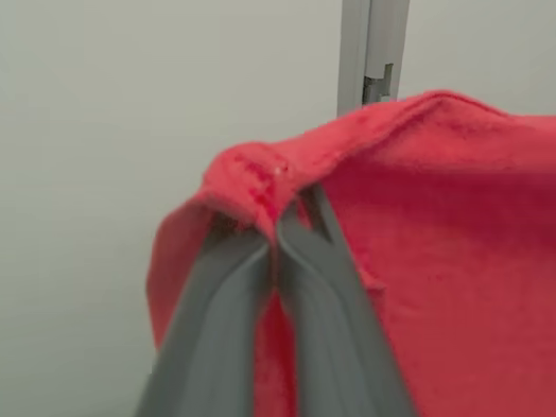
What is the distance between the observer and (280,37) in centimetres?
44.5

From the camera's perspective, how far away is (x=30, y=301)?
0.520m

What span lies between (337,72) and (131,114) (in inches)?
7.69

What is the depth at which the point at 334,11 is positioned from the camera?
447 millimetres

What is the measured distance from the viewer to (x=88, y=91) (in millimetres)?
422

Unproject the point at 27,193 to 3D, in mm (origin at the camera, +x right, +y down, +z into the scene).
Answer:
(-220, -14, 457)

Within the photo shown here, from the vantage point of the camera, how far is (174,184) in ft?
1.624

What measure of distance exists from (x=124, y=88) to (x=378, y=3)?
24.3 cm

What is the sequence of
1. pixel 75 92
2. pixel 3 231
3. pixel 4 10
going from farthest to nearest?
pixel 3 231, pixel 75 92, pixel 4 10

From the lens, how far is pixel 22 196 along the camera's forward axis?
45.7cm

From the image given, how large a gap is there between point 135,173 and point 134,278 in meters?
0.123

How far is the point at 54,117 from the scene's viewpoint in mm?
426

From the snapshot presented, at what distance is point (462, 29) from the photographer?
494 millimetres

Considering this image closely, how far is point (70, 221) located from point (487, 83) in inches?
17.55

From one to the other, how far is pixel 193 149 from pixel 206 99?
0.167ft

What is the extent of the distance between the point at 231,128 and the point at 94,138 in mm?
121

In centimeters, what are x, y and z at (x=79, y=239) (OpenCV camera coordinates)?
(-18.7, 2.8, 49.7)

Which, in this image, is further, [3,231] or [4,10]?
[3,231]

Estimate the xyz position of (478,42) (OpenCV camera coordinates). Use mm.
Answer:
(206, -169, 508)

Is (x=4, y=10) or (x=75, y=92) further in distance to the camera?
(x=75, y=92)

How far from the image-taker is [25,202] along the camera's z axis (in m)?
0.461

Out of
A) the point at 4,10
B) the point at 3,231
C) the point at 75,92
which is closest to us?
the point at 4,10
